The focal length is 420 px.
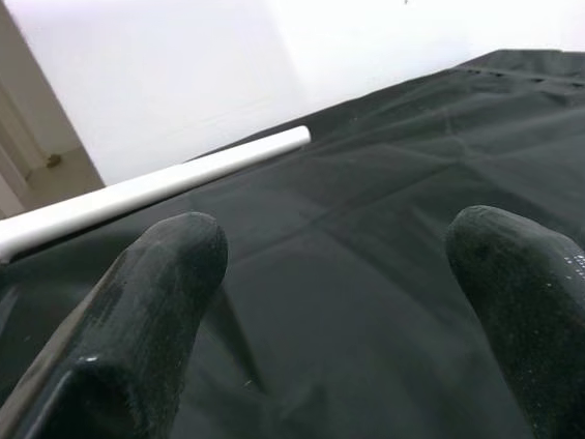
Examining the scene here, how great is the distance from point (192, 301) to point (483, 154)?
0.41 metres

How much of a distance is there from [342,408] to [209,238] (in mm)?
150

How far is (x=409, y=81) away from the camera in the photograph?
658 millimetres

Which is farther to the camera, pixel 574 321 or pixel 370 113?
pixel 370 113

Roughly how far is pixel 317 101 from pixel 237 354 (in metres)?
0.48

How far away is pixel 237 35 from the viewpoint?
1.920 ft

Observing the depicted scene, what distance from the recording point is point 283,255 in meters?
0.35

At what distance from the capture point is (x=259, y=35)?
0.59m

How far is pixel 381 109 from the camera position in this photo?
2.099 feet

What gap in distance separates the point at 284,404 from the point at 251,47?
0.51 metres

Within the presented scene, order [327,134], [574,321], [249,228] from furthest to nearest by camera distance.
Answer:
[327,134] > [249,228] > [574,321]

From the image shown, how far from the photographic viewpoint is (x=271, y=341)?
259mm

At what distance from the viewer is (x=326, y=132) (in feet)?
1.96

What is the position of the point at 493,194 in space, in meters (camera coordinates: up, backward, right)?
(0.022, -0.356, 0.172)

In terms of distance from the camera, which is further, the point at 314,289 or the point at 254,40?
the point at 254,40

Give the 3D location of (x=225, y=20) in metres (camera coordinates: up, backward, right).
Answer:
(0.273, -0.572, -0.092)

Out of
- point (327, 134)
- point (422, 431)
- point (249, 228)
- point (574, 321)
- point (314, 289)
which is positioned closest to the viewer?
point (574, 321)

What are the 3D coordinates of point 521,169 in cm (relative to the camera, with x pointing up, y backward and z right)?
(4.6, -37.5, 20.7)

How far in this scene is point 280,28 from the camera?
59.9 centimetres

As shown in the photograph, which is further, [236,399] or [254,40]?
[254,40]

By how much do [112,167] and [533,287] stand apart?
0.60m

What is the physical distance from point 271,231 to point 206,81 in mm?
305

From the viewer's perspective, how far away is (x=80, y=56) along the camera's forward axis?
1.758 feet
